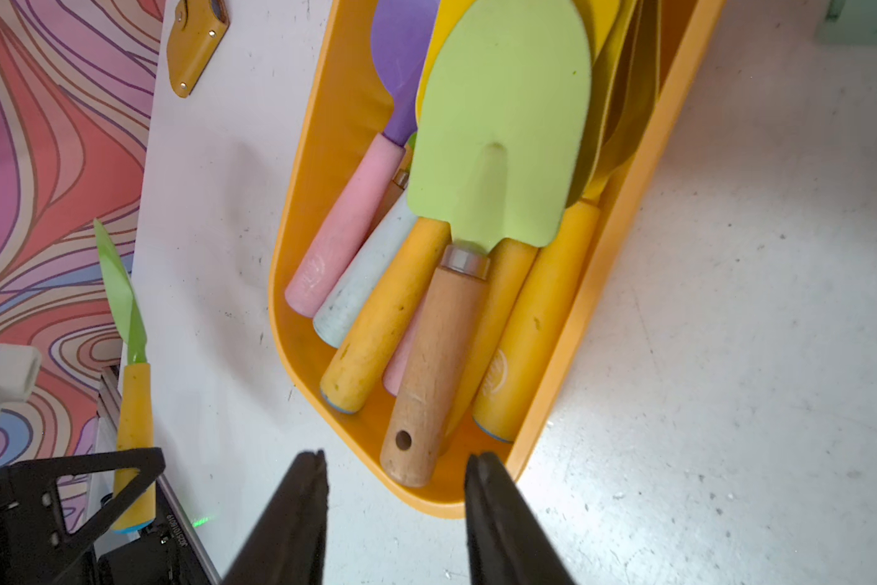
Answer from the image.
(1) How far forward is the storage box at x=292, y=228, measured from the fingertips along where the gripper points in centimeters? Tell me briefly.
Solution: Around 15.8 cm forward.
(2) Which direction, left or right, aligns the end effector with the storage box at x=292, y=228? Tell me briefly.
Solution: Going by the photo, left.
